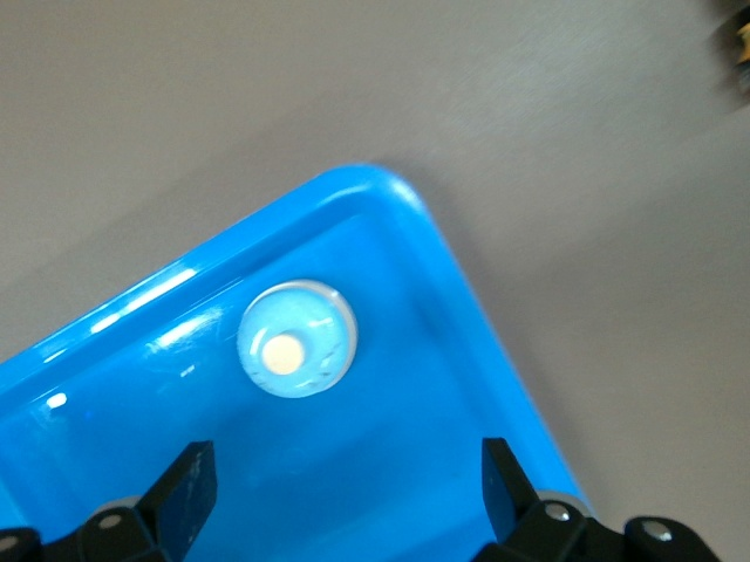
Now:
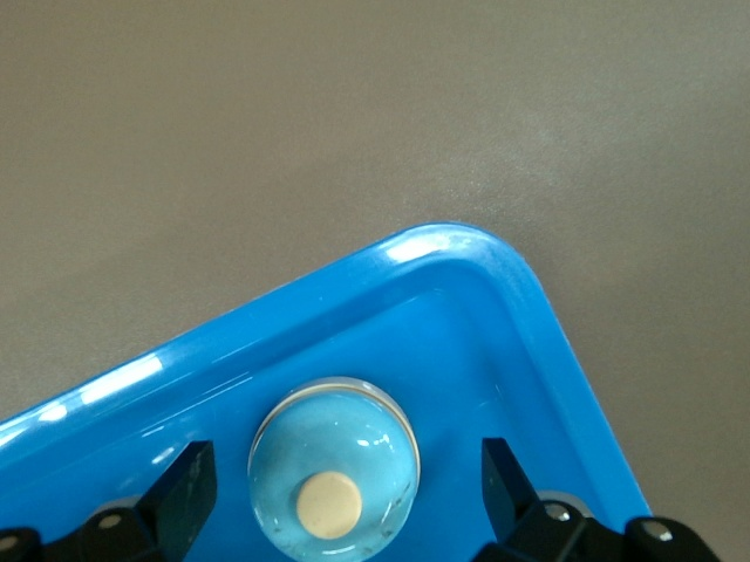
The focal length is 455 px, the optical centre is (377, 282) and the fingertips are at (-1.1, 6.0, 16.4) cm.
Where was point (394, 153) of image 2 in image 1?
[328, 111]
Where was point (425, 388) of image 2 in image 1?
[362, 287]
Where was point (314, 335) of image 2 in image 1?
[278, 249]
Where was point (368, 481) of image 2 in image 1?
[310, 342]
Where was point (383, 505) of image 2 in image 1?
[320, 356]
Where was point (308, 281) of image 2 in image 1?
[266, 211]
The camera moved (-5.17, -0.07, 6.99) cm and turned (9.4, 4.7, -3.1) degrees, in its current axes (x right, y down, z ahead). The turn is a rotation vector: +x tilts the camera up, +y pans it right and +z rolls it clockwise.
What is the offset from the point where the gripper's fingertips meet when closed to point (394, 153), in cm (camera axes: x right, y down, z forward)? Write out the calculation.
Match in image 1: (328, 111)
Lens distortion: small
With the camera's turn undone = (328, 111) rotated by (-9.4, -4.7, 3.1) degrees = (300, 187)
Disparity in x = 300 - 394 = -94 px
Pixels from centre = 300 - 377 = -77 px
Depth = (focal length * move right - pixels from centre * move ahead) / disparity = (455 * (-5.17) - (-77) * 6.99) / (-94) = (-2352.35 - (-538.23)) / (-94) = -1814.12 / (-94) = 19.3 cm
Right of the camera = (x - centre x) * depth / focal length = (394 - 377) * 19.3 / 455 = 0.7 cm
Down from the camera = (y - centre y) * depth / focal length = (153 - 282) * 19.3 / 455 = -5.5 cm
From the fingertips = (right, down, depth) - fingertips = (0.7, -5.5, 19.3) - (-1.1, 6.0, 16.4) = (1.8, -11.5, 2.9) cm
Between the fingers? no
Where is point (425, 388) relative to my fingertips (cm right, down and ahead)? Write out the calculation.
Match in image 1: (362, 287)
Lens distortion: small
With the camera's turn undone = (362, 287) rotated by (-9.4, -4.7, 3.1) degrees = (322, 361)
Disparity in x = 322 - 425 = -103 px
Pixels from centre = 322 - 377 = -55 px
Depth = (focal length * move right - pixels from centre * move ahead) / disparity = (455 * (-5.17) - (-55) * 6.99) / (-103) = (-2352.35 - (-384.45)) / (-103) = -1967.9 / (-103) = 19.1 cm
Right of the camera = (x - centre x) * depth / focal length = (425 - 377) * 19.1 / 455 = 2.0 cm
Down from the camera = (y - centre y) * depth / focal length = (388 - 282) * 19.1 / 455 = 4.4 cm
From the fingertips = (right, down, depth) - fingertips = (2.0, 4.4, 19.1) - (-1.1, 6.0, 16.4) = (3.1, -1.6, 2.7) cm
Between the fingers? no
